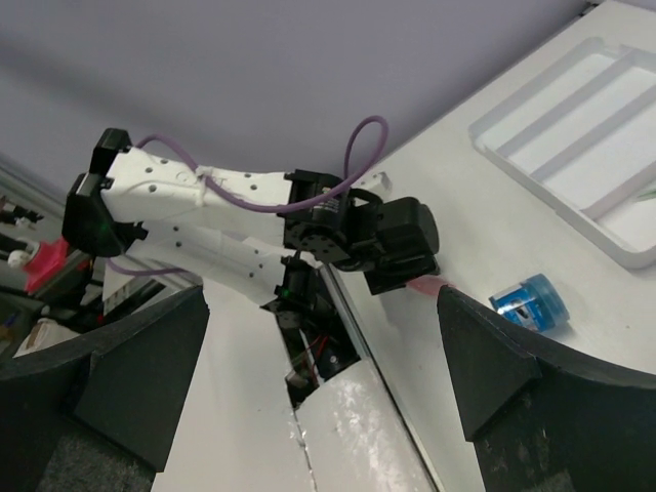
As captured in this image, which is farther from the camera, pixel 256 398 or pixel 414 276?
pixel 256 398

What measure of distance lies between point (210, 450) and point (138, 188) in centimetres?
47.9

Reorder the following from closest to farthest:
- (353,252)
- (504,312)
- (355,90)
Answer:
(353,252), (504,312), (355,90)

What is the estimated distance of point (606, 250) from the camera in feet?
1.663

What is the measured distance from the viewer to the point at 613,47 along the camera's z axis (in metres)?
0.659

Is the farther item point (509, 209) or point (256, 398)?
point (256, 398)

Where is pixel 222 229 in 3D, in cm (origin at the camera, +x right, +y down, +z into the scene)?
(-11.8, -1.5, 41.8)

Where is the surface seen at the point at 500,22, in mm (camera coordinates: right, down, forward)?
(313, -423, 762)

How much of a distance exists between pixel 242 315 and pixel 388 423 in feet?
1.209

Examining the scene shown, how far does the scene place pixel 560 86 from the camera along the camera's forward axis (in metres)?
0.688

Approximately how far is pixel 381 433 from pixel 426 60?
0.651 m

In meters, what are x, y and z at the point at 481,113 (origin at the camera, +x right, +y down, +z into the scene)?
(0.270, -0.244, 0.750)

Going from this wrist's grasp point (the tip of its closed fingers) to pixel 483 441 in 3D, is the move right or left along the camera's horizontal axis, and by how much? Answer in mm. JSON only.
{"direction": "right", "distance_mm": 44}

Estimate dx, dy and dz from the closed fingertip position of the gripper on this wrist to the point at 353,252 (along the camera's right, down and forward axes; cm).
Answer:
(2.3, -0.9, 28.3)

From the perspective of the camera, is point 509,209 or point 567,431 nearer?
point 567,431

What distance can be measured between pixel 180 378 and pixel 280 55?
65.1 centimetres

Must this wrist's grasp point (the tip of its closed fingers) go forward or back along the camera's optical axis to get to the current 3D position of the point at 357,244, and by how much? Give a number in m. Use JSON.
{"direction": "forward", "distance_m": 0.274}

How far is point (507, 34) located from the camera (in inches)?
30.78

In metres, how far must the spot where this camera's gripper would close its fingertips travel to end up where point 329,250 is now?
0.274

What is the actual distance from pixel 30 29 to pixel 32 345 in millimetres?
555

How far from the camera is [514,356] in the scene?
8.5 cm

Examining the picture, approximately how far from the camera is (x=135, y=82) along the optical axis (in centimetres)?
62.1

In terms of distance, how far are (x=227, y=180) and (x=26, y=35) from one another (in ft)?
1.327

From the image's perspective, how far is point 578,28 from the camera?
741 mm

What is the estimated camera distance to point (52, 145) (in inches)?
25.11

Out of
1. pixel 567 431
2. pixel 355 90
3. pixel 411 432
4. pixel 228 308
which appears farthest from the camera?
pixel 228 308

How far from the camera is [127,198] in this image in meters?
0.388
